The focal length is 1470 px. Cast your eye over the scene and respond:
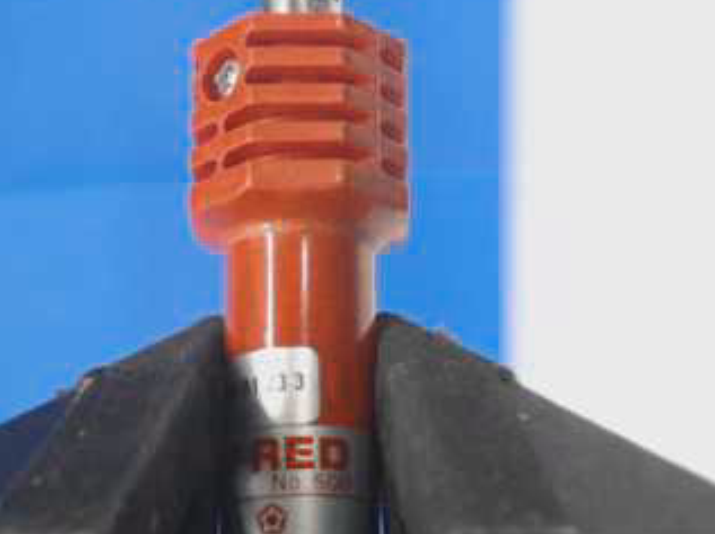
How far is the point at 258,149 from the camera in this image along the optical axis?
152 millimetres

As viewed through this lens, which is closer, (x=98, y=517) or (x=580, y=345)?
(x=98, y=517)

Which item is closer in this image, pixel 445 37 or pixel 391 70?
pixel 391 70

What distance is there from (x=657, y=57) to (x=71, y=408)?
0.499 feet

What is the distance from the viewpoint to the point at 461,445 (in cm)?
10.8

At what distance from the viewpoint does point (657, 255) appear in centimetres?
24.0

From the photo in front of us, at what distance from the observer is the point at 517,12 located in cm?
24.9

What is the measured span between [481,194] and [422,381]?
123mm

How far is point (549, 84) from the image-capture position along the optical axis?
24.6 centimetres

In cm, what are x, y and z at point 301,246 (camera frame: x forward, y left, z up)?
(15.3, 0.6, 0.2)

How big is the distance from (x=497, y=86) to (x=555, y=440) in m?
0.148

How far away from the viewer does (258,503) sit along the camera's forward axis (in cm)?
14.9

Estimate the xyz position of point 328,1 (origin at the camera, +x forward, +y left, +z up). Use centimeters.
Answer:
(15.8, 0.3, 2.9)

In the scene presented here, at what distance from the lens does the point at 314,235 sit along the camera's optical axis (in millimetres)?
153

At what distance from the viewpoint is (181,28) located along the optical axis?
0.258 m

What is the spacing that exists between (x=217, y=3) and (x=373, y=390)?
0.123 meters

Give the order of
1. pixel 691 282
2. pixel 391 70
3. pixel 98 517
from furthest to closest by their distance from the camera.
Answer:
1. pixel 691 282
2. pixel 391 70
3. pixel 98 517

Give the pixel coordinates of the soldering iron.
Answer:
(301, 203)
